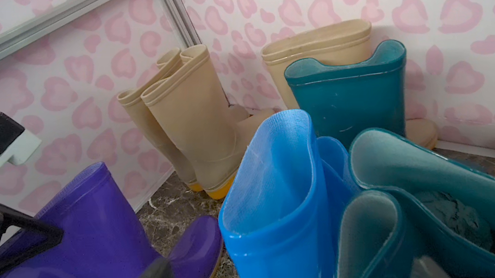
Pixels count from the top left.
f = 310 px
- Is the bright blue boot @ column 270, row 227 located at a straight-line distance greater than 5 in from the gripper's fingertips? Return a boolean.
= False
- With the gripper camera fixed, should the dark teal boot @ column 376, row 252 be shifted right or left to centre it horizontally?
= left
- fingertips past the dark teal boot @ column 376, row 252 after moving the gripper 5 in forward? Return a boolean.
= True
